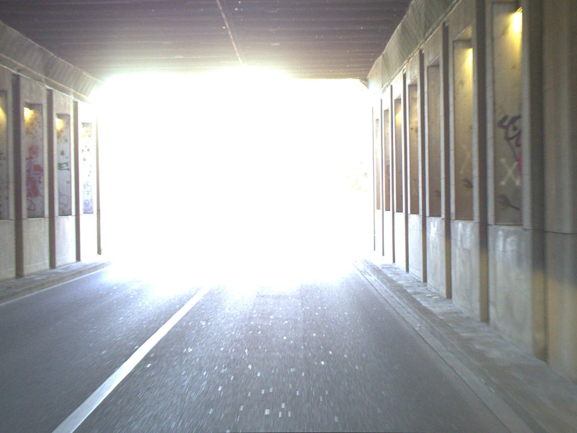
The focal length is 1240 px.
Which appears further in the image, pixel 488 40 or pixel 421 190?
pixel 421 190

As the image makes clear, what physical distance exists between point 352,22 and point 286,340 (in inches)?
362

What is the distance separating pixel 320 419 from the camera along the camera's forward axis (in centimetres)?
867

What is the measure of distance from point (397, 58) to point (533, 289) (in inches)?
619

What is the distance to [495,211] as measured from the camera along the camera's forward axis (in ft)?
45.6

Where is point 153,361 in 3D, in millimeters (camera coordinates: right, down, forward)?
(-1253, 1328, 11463)

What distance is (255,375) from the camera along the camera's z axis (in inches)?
418

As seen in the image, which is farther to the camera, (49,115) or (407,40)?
(49,115)

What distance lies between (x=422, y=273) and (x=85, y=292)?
595 centimetres

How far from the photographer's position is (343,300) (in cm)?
1876

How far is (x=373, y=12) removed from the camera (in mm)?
20302

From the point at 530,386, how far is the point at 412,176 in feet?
52.5

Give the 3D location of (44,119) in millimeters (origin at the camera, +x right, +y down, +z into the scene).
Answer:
(-5016, -1984, 25525)

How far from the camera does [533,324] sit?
36.7 ft

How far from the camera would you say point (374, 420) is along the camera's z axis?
28.0 ft

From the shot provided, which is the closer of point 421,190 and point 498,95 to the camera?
point 498,95

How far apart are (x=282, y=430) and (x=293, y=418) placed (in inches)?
19.1

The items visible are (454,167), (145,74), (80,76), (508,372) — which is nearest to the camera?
(508,372)

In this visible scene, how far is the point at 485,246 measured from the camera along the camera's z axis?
14174mm

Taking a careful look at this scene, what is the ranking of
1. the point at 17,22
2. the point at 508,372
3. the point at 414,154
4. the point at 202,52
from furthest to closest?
1. the point at 202,52
2. the point at 414,154
3. the point at 17,22
4. the point at 508,372

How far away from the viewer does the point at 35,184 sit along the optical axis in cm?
2354

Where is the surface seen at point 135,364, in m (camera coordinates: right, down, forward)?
(-1.39, 1.33, 11.20)

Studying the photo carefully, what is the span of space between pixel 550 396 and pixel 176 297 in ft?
36.1
